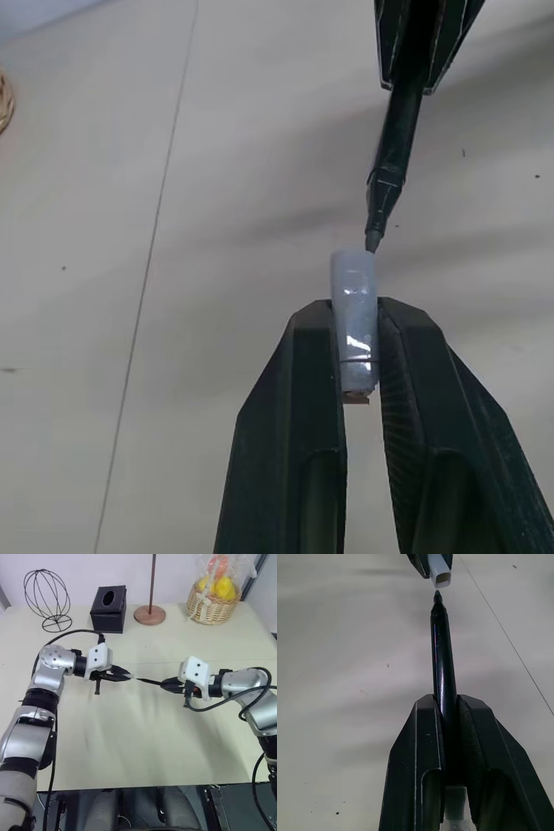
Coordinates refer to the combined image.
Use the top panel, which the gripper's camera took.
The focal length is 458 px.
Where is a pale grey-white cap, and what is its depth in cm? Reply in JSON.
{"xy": [354, 312], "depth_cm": 9.2}
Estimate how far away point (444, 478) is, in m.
0.060
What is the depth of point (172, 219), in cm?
31.1
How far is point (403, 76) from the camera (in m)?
0.121
